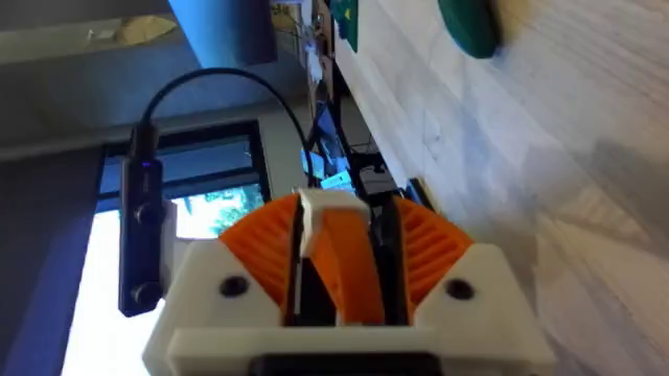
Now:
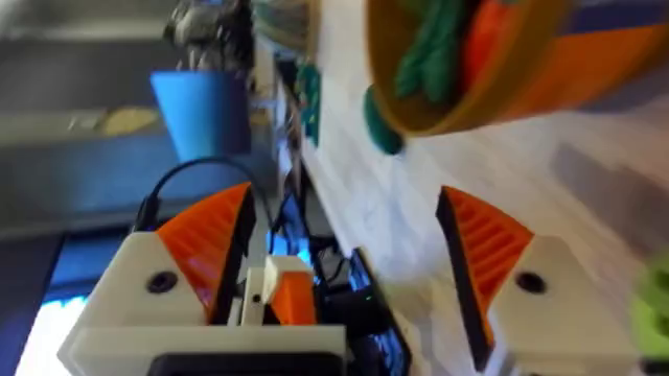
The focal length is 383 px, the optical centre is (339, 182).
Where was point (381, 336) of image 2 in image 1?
hidden
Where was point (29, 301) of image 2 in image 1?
[82, 212]
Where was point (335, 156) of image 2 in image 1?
[381, 60]
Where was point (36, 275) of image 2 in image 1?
[83, 188]
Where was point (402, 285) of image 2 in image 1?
[482, 233]
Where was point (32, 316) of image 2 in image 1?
[87, 226]
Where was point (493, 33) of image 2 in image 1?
out of view
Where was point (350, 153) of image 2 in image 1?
[405, 56]
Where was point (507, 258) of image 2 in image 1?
on the gripper
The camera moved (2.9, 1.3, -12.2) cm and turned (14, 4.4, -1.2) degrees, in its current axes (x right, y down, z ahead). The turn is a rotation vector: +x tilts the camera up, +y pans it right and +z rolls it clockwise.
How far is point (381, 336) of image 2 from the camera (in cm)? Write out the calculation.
In image 1: hidden, so can't triangulate
Depth ≈ 54.1 cm
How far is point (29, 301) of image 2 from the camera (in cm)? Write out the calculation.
In image 1: (82, 212)
Lens distortion: small
Corrected for the turn = (82, 212) rotated by (-14, -4.4, 1.2) degrees = (20, 308)
Parallax in x = 20 − 29 = -9 px, too small to triangulate
Depth ≈ 283.1 cm
